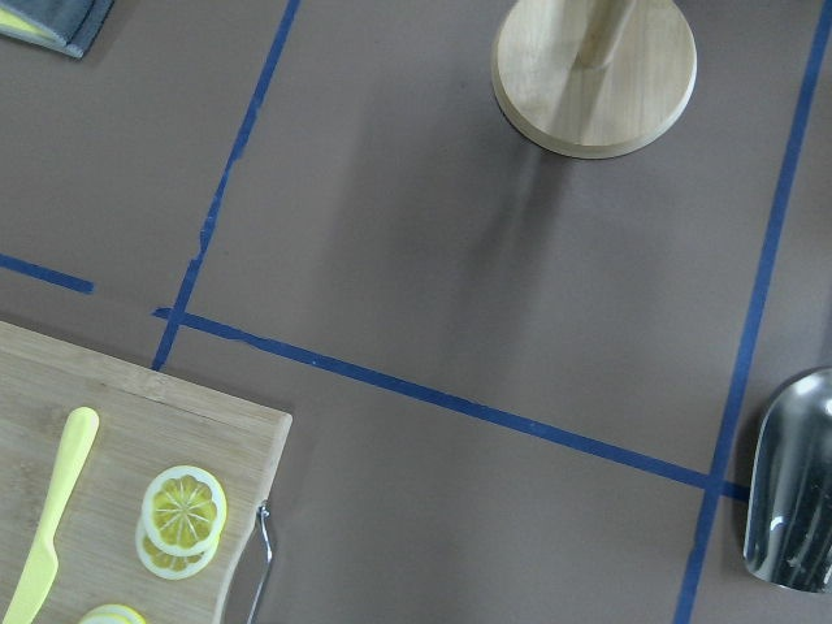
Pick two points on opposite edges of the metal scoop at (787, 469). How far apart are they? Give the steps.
Actual size: about 12.9 cm
Edges: (787, 382), (787, 586)
Size in the image = 586 - 382 = 204 px
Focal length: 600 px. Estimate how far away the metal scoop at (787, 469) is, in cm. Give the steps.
Depth = focal length * actual size / size in the image = 600 * 12.9 / 204 = 37.9 cm
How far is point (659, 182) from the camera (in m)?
0.44
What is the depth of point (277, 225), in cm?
45.9
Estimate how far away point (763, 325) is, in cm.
41.7
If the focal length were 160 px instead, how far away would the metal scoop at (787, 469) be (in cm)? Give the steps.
Depth = focal length * actual size / size in the image = 160 * 12.9 / 204 = 10.1 cm
